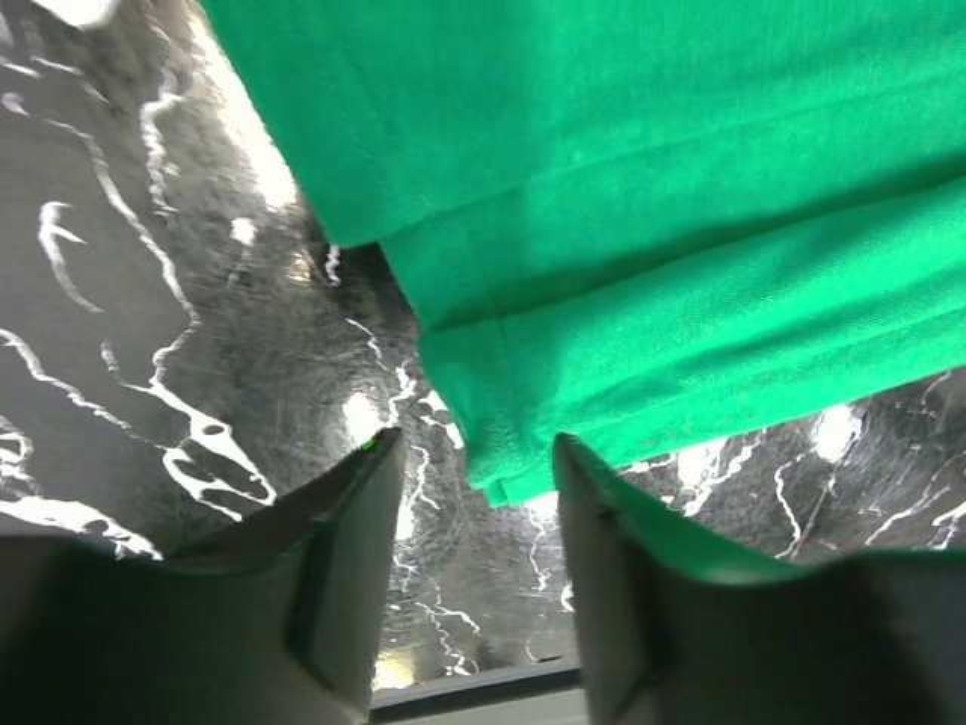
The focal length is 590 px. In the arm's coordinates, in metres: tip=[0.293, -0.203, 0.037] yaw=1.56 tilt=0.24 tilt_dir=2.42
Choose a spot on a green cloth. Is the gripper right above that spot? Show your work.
Green cloth: at (669, 225)
Where the gripper would land: (475, 432)
Offset right in the picture ≈ 0.048 m
Offset up in the picture ≈ 0.048 m
Picture right, in the arm's axes = (cos(yaw), sin(yaw)) = (cos(1.56), sin(1.56)) = (0.011, 1.000)
Picture up, in the arm's axes = (-sin(yaw), cos(yaw)) = (-1.000, 0.011)
Move = offset right × picture right + offset up × picture up = 0.048 × (0.011, 1.000) + 0.048 × (-1.000, 0.011) = (-0.047, 0.049) m
New position = tip + move = (0.293, -0.203) + (-0.047, 0.049) = (0.246, -0.154) m
Distance to move = √((-0.047)² + 0.049²) = 0.068 m
Lined up (within 0.02 m)? 0.068 ≥ 0.02, so no
